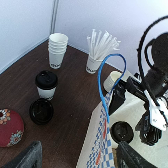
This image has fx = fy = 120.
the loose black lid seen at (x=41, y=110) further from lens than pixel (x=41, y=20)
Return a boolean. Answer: False
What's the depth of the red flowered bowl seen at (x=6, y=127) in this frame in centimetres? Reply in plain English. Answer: 36 cm, roughly.
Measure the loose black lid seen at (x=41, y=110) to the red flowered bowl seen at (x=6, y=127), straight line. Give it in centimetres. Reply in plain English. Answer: Approximately 16 cm.
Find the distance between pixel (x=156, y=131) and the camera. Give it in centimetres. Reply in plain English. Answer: Roughly 15 cm from the viewpoint.
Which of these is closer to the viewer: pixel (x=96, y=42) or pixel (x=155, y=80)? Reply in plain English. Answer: It looks like pixel (x=155, y=80) is nearer.
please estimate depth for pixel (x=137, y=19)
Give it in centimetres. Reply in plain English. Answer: About 57 cm.
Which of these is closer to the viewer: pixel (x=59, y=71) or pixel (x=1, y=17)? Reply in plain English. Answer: Pixel (x=1, y=17).
